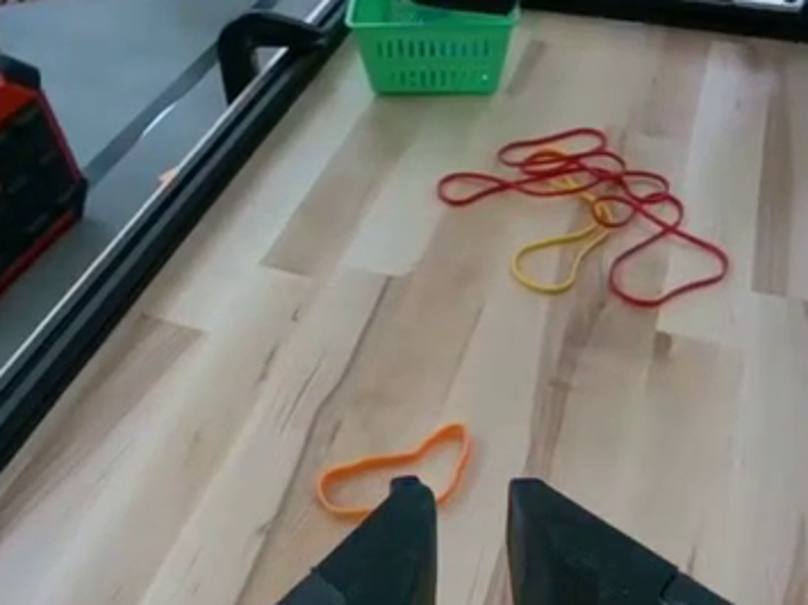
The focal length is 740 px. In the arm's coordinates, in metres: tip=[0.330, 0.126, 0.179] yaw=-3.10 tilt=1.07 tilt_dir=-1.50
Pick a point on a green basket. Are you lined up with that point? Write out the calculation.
Green basket: at (431, 51)
Where the gripper would land, going straight down: below the image
Offset right in the image ~ 0.000 m
Offset up in the image ~ 0.429 m
Image right, in the arm's axes = (cos(yaw), sin(yaw)) = (cos(-3.10), sin(-3.10)) = (-0.999, -0.042)
Image up, in the arm's axes = (-sin(yaw), cos(yaw)) = (0.042, -0.999)
Move = offset right * image right + offset up * image up = 0.000 * (-0.999, -0.042) + 0.429 * (0.042, -0.999) = (0.018, -0.429) m
New position = tip + move = (0.330, 0.126) + (0.018, -0.429) = (0.348, -0.303) m
Distance to move = sqrt(0.018**2 + (-0.429)**2) = 0.429 m
Lined up (within 0.02 m)? 0.429 >= 0.02, so no
